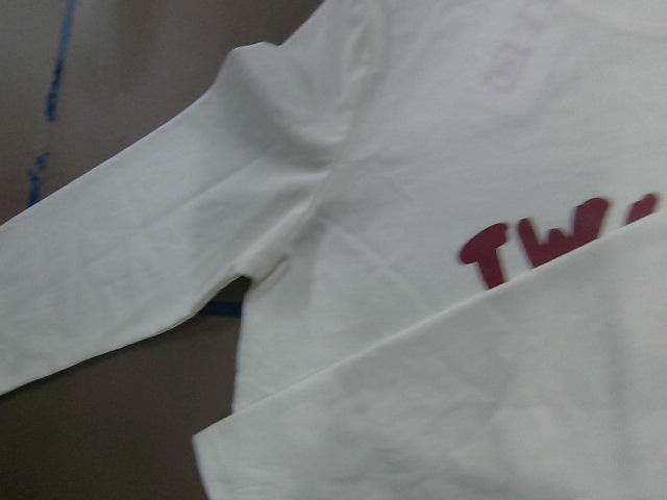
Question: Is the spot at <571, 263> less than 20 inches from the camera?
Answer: yes

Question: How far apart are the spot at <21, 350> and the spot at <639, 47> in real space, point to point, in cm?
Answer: 46.7 centimeters

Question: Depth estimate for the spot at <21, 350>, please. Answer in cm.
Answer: 36.9 centimeters

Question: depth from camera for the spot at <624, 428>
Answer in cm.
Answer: 23.4 centimeters

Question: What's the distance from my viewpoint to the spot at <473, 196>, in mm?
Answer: 285 millimeters

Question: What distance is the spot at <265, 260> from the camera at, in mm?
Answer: 318 millimeters

